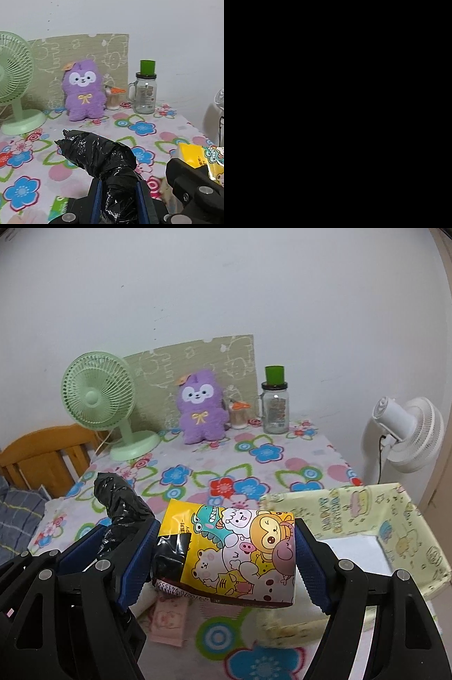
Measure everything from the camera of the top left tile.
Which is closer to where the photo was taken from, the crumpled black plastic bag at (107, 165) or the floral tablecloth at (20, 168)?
The crumpled black plastic bag, I think.
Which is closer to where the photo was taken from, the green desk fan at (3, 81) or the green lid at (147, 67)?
The green desk fan, I think.
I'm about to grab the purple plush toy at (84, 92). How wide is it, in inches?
Best guess: 5.6 in.
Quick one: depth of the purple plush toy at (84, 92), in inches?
About 22.1 in from the camera.
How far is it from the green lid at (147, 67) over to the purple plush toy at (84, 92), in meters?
I get 0.227 m.
